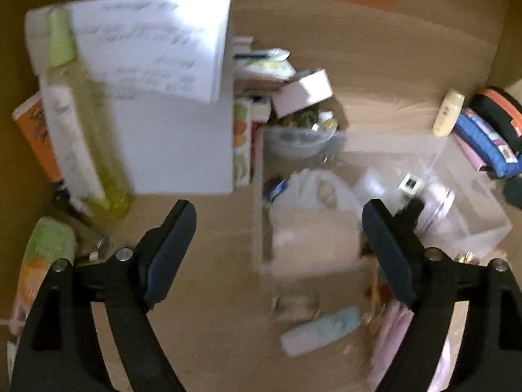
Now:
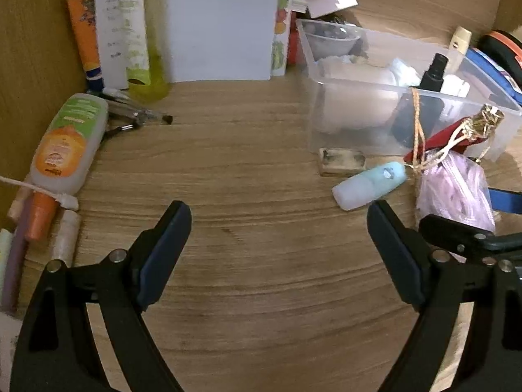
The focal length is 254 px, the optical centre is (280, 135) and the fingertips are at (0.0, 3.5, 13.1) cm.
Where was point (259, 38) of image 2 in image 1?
[215, 156]
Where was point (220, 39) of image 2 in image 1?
[174, 158]
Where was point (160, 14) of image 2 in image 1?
[107, 134]
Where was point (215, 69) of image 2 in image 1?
[175, 182]
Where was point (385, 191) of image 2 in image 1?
[334, 339]
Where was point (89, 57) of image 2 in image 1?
[50, 171]
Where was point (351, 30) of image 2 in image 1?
[322, 134]
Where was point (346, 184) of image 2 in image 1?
[293, 334]
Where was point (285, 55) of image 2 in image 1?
[248, 164]
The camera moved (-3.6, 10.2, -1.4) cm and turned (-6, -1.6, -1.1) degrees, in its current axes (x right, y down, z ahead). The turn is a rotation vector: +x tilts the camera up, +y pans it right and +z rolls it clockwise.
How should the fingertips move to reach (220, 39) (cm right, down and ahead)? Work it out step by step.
In image 1: (174, 158)
Lens distortion: too large to triangulate
Depth by eye ~ 26.3 cm
Right of the camera ~ -6.6 cm
Down from the camera ~ -10.6 cm
From the fingertips = (right, down, depth) - fingertips = (-6.6, -10.6, 26.3) - (0.0, 3.5, 13.1) = (-6.6, -14.1, 13.2) cm
Between the fingers? no
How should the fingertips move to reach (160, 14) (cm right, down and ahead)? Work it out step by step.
In image 1: (107, 134)
Lens distortion: too large to triangulate
Depth by eye ~ 23.1 cm
Right of the camera ~ -13.0 cm
Down from the camera ~ -13.1 cm
From the fingertips = (right, down, depth) - fingertips = (-13.0, -13.1, 23.1) - (0.0, 3.5, 13.1) = (-13.0, -16.6, 10.0) cm
Between the fingers? no
